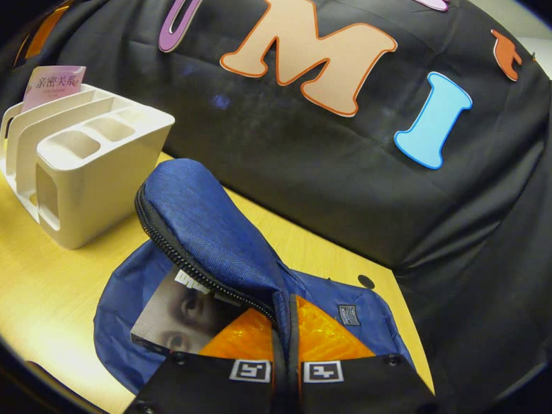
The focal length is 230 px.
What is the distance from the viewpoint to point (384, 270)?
64.5 centimetres

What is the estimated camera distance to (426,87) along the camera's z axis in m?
0.420

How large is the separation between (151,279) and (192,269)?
202 mm

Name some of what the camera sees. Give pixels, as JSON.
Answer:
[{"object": "schoolbag", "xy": [203, 239]}]

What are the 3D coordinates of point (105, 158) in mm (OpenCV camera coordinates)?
(-202, -63, 206)

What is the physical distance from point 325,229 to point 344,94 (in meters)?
0.424

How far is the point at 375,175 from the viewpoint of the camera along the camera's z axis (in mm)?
557

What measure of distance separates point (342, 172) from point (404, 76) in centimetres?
34.7

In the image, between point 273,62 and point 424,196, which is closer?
point 273,62

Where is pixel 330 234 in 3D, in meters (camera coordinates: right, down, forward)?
(0.160, 0.092, 0.651)

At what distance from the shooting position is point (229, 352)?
80 mm

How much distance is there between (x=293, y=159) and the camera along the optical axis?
22.74 inches

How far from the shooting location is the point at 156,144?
32.7 centimetres

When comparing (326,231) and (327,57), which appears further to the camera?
(326,231)

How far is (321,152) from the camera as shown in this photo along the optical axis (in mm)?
558

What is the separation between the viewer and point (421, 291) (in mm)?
673

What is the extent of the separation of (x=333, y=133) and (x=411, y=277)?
0.617m

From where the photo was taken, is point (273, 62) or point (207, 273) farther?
point (273, 62)
